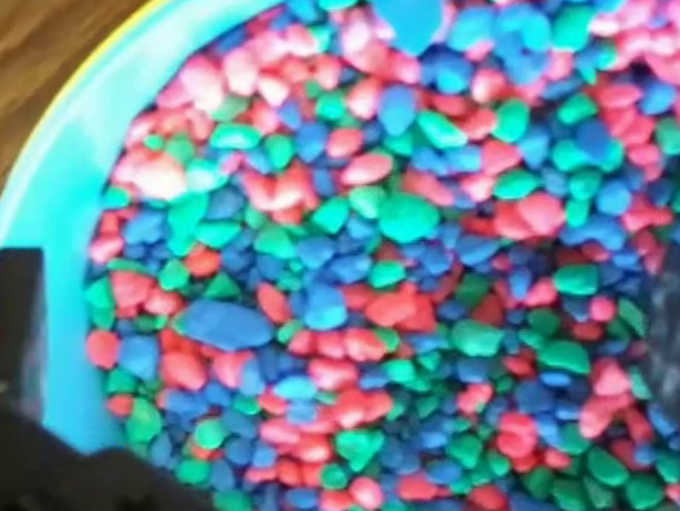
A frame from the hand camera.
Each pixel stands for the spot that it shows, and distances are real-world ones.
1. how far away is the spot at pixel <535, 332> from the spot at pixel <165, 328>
7.3 centimetres.
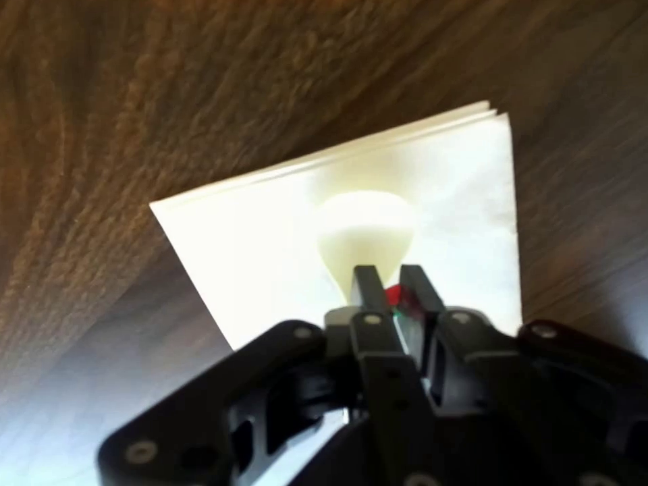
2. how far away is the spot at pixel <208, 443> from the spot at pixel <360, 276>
8.2 centimetres.
